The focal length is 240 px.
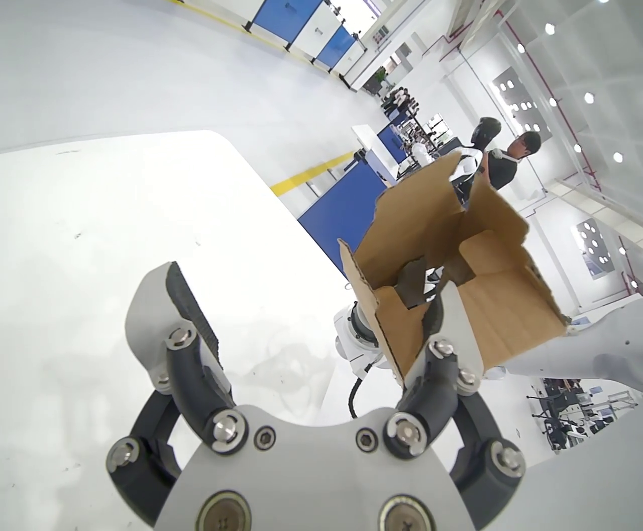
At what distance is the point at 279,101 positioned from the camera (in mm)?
2917

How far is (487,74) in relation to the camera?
542.8 centimetres

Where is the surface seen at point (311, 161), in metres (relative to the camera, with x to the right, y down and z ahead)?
(-0.018, -1.257, 2.727)

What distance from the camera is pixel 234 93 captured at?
2242 mm

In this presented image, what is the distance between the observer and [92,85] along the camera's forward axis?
1.196 m

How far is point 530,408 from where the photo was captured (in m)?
4.363

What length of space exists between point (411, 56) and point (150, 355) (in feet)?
27.841

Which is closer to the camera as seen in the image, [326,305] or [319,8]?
[326,305]

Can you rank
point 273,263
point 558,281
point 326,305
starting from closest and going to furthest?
point 273,263
point 326,305
point 558,281

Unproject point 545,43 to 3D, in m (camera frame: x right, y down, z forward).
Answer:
(4.891, -4.803, 4.323)

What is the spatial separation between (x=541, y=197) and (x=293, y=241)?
7.714 meters

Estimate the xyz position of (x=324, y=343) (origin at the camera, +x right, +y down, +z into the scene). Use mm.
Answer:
(25, 155, 518)

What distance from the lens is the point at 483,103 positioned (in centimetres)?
563.6

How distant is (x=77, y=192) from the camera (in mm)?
317

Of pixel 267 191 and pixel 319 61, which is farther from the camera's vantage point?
pixel 319 61

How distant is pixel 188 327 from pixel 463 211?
152mm

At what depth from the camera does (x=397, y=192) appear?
10.2cm

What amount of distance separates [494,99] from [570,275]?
463.3 cm

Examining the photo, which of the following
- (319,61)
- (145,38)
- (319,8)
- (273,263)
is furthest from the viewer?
(319,61)

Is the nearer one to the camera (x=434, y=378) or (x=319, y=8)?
(x=434, y=378)

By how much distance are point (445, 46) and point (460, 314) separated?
8.596 m

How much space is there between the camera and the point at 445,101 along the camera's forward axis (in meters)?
5.924

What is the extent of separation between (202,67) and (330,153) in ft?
5.693
